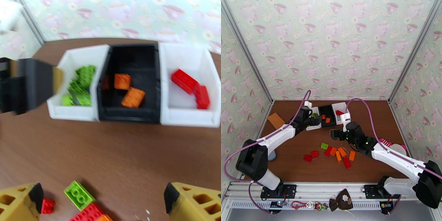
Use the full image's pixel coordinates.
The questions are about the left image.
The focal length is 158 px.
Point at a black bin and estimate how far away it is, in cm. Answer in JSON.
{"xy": [128, 114], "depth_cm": 29.0}
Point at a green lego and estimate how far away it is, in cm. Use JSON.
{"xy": [78, 194], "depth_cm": 25.0}
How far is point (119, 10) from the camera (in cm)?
42.7
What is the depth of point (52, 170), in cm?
30.9
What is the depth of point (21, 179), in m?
0.32
